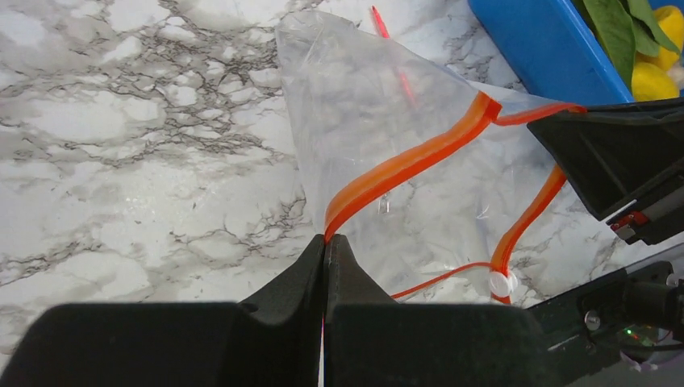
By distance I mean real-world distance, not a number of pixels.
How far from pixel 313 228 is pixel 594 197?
0.885ft

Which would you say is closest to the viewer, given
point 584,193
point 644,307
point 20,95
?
point 584,193

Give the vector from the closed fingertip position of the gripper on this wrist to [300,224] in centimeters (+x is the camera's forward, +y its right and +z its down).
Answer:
(24.9, -4.4, 1.2)

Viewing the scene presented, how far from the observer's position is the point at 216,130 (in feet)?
1.234

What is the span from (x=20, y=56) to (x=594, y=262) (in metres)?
0.750

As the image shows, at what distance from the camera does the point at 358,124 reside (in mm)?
426

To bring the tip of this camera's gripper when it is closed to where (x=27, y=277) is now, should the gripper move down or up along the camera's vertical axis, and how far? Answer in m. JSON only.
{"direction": "down", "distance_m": 0.056}

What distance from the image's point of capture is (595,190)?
213 millimetres

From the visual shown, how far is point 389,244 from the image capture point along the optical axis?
0.428 metres

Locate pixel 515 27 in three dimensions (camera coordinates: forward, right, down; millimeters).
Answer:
(440, 216, -217)

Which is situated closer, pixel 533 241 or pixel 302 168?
pixel 302 168

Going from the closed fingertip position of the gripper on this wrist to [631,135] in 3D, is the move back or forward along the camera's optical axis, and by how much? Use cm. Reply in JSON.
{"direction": "forward", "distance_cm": 4.0}

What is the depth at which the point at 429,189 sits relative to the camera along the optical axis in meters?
0.447

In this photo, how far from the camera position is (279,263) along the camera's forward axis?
15.30 inches

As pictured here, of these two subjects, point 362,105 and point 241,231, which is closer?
point 241,231

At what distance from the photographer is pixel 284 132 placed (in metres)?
0.397

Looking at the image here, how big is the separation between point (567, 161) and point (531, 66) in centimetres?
30.2

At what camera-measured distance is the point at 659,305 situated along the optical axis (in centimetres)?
47.6

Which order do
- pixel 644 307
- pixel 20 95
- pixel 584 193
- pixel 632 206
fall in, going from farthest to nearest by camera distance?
1. pixel 644 307
2. pixel 20 95
3. pixel 584 193
4. pixel 632 206

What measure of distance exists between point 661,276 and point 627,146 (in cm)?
52.7

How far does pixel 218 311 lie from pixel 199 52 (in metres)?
0.407

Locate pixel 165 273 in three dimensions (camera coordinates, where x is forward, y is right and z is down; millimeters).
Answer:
(355, -184, 77)

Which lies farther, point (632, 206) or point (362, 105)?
point (362, 105)

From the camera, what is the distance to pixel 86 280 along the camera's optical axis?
0.335m

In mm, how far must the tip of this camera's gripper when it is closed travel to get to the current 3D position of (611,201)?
176

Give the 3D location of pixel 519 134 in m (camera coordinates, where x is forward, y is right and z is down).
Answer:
(0.490, 0.245, -0.090)

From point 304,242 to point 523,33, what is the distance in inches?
14.79
